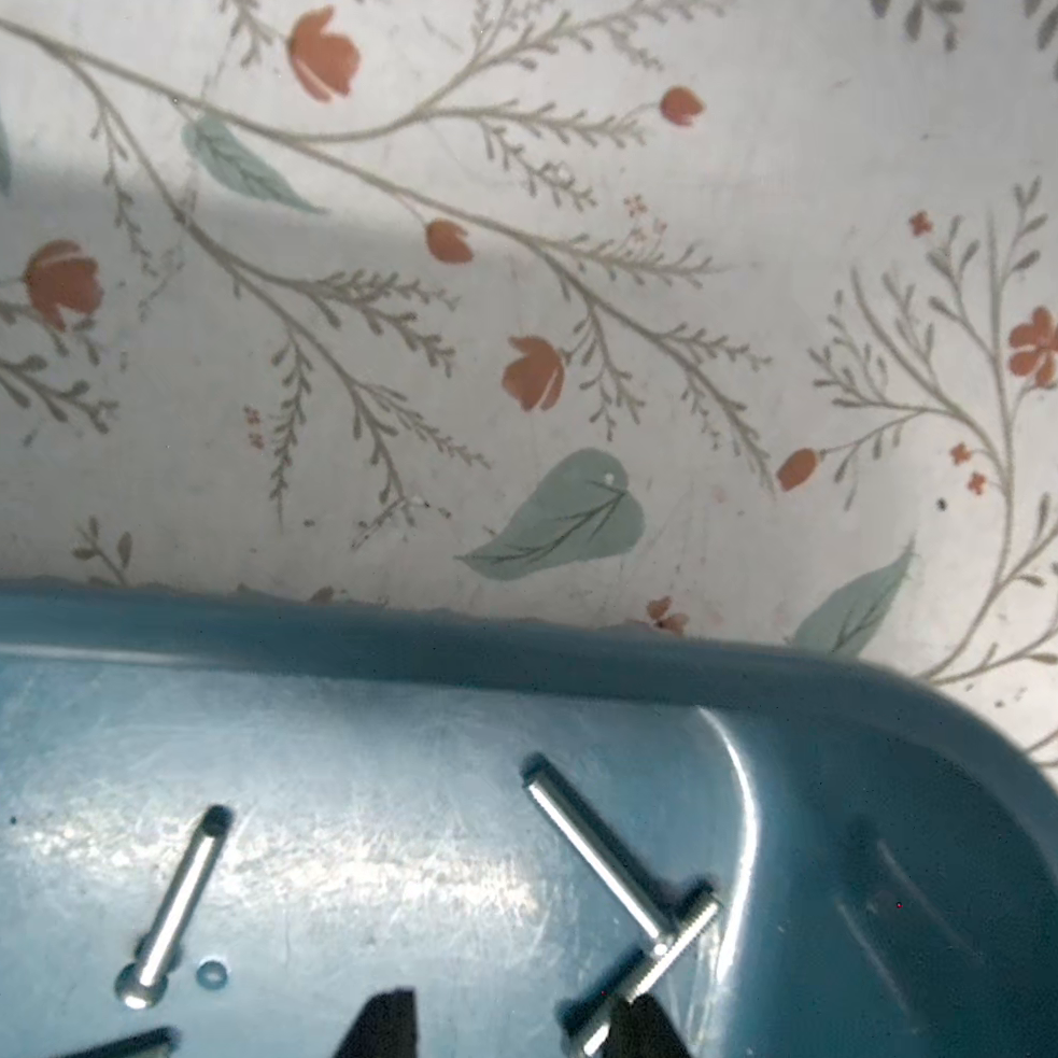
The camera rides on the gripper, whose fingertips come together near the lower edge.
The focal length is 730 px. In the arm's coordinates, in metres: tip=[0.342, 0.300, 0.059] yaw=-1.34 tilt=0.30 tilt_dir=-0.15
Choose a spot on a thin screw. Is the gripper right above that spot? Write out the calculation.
Thin screw: at (137, 988)
Going straight down, the gripper lands at: (495, 845)
Gap right in the image: about -0.068 m
Gap up in the image: about -0.024 m
Image right, in the arm's axes = (cos(yaw), sin(yaw)) = (cos(-1.34), sin(-1.34)) = (0.229, -0.973)
Image up, in the arm's axes = (-sin(yaw), cos(yaw)) = (0.973, 0.229)
Move = gap right * image right + gap up * image up = -0.068 * (0.229, -0.973) + (-0.024) * (0.973, 0.229) = (-0.039, 0.061) m
Goal = tip + move = (0.342, 0.300) + (-0.039, 0.061) = (0.303, 0.361) m
Length of the move = sqrt((-0.039)^2 + 0.061^2) = 0.072 m
Lined up (within 0.02 m)? 0.072 >= 0.02, so no
